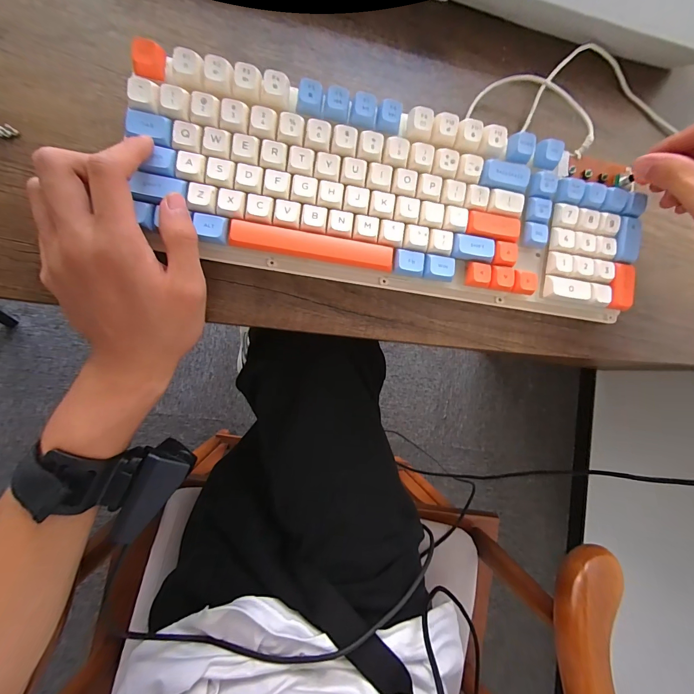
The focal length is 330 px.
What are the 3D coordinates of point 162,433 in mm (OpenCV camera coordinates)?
(-495, 233, 894)

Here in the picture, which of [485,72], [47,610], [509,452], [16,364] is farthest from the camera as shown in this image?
[509,452]

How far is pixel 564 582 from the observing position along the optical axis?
1.196 feet

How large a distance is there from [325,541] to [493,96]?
1.465 ft

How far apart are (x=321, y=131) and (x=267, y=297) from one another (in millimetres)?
121

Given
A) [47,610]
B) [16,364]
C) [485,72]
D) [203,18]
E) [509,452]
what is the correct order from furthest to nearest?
[509,452] → [16,364] → [485,72] → [203,18] → [47,610]

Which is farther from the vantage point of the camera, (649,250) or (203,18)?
(649,250)

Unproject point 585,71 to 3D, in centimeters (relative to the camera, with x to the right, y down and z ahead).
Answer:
(21.6, -24.9, 30.2)

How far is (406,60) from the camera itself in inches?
11.10

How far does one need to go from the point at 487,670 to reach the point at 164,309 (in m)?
1.388

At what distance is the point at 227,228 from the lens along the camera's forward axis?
0.225m

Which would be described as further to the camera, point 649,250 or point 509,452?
point 509,452

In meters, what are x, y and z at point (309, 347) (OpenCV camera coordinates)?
(-0.040, 0.001, 0.348)

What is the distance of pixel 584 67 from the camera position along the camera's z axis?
301 millimetres

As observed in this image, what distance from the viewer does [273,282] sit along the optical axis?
0.254m

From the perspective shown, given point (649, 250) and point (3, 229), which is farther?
point (649, 250)

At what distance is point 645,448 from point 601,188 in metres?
1.069

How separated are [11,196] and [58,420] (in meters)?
0.160

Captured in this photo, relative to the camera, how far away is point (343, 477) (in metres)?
0.349

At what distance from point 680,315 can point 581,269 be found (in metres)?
0.145

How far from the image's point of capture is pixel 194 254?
0.702 ft

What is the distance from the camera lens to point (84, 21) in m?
0.242

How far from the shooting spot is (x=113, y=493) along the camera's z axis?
231mm
